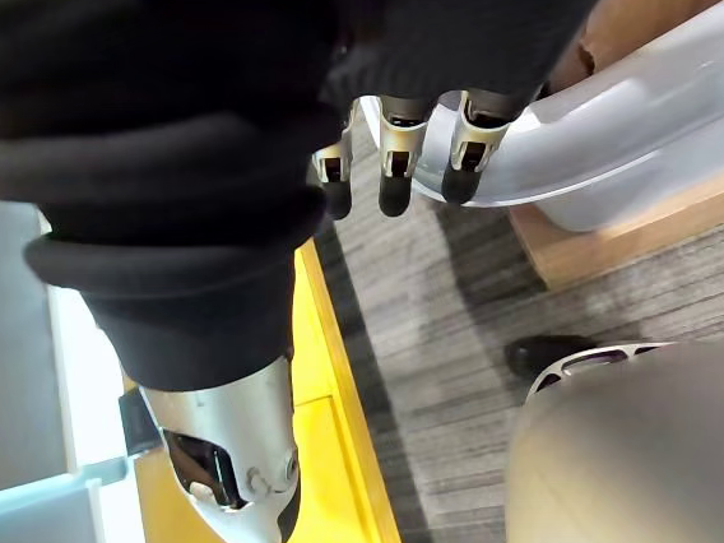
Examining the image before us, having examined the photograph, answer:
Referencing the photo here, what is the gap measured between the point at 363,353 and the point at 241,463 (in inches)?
24.97

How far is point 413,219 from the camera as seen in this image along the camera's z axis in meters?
0.700

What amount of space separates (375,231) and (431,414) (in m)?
0.338

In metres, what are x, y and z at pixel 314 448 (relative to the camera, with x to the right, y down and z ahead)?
(-0.062, 0.227, 0.483)

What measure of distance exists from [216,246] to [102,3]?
0.092ft

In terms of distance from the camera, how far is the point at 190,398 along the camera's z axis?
0.069 metres

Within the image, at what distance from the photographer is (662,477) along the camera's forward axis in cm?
11.2

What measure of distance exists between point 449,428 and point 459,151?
57.2cm

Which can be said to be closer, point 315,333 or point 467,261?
point 315,333

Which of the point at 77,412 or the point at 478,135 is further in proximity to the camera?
the point at 77,412

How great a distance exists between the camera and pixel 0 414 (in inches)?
31.15

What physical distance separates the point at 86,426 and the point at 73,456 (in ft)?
0.269

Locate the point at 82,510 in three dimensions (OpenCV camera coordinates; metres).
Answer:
(-0.671, 0.573, 0.853)

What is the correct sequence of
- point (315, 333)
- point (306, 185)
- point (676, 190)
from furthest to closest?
point (315, 333) > point (676, 190) > point (306, 185)

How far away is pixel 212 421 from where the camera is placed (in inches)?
2.87

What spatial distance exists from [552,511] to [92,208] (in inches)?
5.77

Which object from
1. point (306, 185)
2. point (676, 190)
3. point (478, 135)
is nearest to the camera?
point (306, 185)

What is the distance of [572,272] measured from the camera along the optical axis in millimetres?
499

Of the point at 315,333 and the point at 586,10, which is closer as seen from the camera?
the point at 586,10

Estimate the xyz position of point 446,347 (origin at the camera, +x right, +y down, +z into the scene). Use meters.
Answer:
(0.138, 0.125, 0.642)

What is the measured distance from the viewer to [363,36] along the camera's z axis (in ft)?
0.212

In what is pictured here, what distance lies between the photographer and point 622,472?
11.9 centimetres

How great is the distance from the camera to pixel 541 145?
160 millimetres
